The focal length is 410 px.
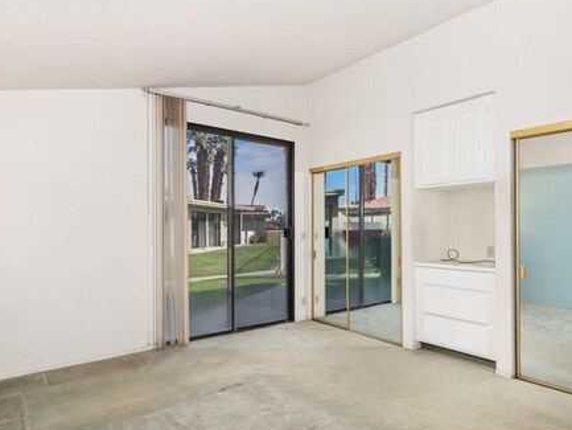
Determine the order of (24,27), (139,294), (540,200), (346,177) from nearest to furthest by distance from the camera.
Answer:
(24,27)
(540,200)
(139,294)
(346,177)

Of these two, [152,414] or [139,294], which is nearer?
[152,414]

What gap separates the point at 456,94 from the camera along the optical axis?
3.68 meters

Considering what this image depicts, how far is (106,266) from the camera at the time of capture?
3.78 meters

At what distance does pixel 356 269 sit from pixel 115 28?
3.57 meters

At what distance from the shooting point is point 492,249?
3.94 meters

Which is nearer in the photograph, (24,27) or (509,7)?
(24,27)

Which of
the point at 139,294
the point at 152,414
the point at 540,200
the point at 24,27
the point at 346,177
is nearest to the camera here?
the point at 24,27

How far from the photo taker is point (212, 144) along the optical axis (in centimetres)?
463

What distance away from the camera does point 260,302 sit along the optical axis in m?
5.07

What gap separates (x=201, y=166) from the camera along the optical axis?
4549mm

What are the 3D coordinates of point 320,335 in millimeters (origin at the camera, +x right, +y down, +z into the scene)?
(384, 1362, 4576)

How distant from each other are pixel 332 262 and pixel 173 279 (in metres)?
2.04

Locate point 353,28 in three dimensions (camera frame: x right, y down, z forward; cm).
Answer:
(57, -159, 350)

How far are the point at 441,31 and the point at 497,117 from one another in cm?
102

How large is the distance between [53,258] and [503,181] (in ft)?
12.7

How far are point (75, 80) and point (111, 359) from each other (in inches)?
98.0

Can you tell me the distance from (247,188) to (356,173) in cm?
130

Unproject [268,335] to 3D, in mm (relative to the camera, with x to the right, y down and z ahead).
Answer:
(-198, 1362, 4569)

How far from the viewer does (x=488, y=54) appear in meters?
3.44

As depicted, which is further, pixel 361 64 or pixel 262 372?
pixel 361 64

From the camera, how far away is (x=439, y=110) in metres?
3.85

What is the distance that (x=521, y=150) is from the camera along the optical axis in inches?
129
